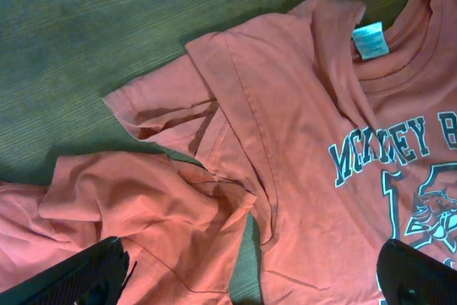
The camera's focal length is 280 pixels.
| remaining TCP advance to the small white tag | 25.0 centimeters |
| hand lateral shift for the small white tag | right: 12.4 centimeters |
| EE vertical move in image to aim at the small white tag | up |
